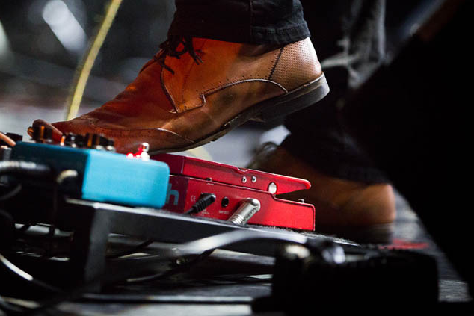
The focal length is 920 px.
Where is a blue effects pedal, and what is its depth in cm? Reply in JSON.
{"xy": [104, 173], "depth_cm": 73.3}
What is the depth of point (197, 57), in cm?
89.4
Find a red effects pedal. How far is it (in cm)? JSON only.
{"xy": [236, 193], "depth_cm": 89.3}
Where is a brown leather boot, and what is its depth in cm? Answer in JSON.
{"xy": [205, 94], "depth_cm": 89.2}
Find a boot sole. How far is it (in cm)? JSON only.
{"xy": [266, 111], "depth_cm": 95.2}
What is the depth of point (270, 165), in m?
1.17
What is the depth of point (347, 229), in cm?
116.2
